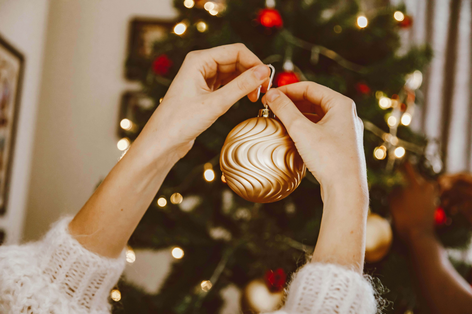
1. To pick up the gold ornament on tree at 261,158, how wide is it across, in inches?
2.9in
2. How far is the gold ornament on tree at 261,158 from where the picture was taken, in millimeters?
294mm
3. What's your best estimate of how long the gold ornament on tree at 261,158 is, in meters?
0.125m
